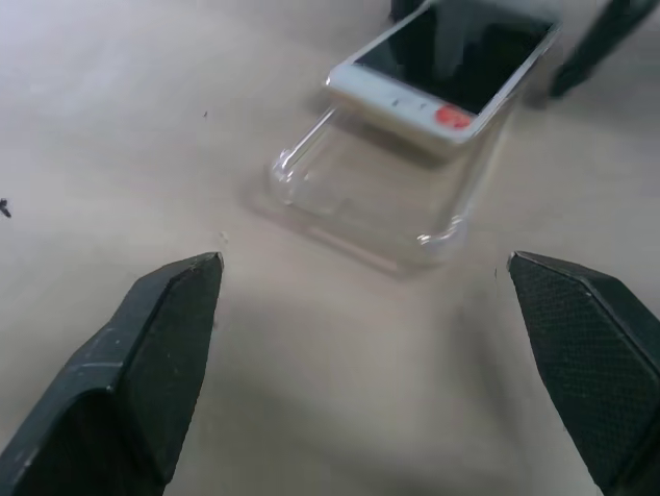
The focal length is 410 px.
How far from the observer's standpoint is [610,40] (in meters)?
0.144

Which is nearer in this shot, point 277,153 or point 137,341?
point 137,341

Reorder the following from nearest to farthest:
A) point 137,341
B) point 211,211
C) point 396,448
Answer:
point 137,341 → point 396,448 → point 211,211

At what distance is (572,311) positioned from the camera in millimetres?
75

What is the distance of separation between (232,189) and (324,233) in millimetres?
33

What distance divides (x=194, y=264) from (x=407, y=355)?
0.179 feet

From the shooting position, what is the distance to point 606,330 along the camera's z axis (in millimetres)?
65

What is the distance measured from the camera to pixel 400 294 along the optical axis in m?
0.111

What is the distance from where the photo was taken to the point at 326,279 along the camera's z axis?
0.369 feet

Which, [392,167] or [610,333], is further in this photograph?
[392,167]

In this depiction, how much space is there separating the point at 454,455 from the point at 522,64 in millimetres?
144

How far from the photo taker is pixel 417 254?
0.389ft

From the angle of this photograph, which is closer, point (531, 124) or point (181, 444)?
point (181, 444)

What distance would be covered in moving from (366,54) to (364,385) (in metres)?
0.119

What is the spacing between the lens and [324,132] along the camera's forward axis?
14.8 cm

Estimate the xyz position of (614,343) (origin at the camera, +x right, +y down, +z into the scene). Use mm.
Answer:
(44, 15, 63)

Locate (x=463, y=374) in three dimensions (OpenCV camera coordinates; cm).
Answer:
(3.2, 3.0, 9.7)

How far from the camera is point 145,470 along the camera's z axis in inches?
2.49

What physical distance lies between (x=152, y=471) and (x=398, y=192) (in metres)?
0.101

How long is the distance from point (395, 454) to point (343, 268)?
0.161ft

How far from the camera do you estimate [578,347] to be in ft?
0.236

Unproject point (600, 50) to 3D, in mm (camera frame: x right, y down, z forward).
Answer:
(97, -71, 146)

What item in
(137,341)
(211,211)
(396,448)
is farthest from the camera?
(211,211)
